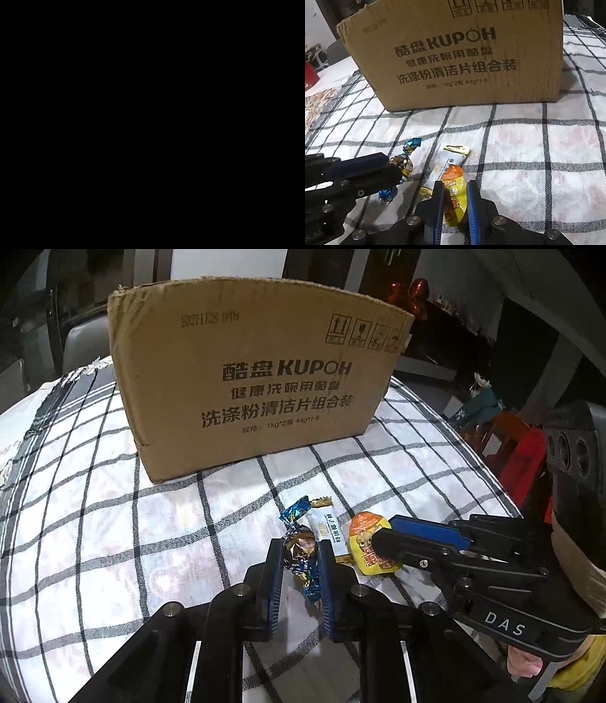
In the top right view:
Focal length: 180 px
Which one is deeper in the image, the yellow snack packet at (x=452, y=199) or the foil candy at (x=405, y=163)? the foil candy
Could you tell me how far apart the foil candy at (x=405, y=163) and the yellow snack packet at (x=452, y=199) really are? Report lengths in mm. 52 mm
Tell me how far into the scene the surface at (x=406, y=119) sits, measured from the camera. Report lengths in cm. 23.8 cm
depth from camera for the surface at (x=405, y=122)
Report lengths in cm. 23.4 cm
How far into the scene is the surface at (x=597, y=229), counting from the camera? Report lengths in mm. 87 mm
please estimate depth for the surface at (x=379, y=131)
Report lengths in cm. 23.8 cm
